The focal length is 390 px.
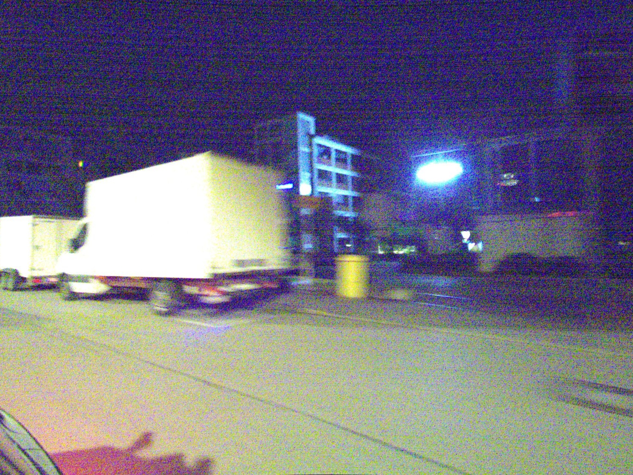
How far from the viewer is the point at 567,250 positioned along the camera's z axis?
57.5 feet

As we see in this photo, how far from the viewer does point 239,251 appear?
7.81 m

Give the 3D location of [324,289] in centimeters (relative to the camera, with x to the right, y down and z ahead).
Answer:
(21, 134, 1036)

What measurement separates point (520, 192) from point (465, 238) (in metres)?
29.3

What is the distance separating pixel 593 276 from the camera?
590 inches

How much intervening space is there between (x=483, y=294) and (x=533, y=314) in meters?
3.65

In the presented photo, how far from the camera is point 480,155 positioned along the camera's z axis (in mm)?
56903

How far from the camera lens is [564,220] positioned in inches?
692

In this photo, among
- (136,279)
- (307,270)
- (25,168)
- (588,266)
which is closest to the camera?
(136,279)

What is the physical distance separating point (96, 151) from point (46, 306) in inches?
566

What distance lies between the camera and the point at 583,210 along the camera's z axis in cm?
1684

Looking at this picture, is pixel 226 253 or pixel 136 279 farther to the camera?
pixel 136 279

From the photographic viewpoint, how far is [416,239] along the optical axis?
56.6 metres

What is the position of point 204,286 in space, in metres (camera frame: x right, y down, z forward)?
(-2.26, 0.96, 8.07)

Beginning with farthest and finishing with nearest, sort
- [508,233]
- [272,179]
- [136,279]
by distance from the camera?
[508,233], [136,279], [272,179]

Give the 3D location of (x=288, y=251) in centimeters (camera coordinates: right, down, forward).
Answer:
(-63, 30, 896)

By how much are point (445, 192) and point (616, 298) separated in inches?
2028

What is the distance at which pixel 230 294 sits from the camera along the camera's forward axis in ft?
26.3

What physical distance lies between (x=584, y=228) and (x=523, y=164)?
41450 millimetres

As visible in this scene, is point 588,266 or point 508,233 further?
point 508,233

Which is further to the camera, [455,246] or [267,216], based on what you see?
[455,246]

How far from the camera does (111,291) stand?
1114cm

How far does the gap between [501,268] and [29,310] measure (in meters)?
17.7
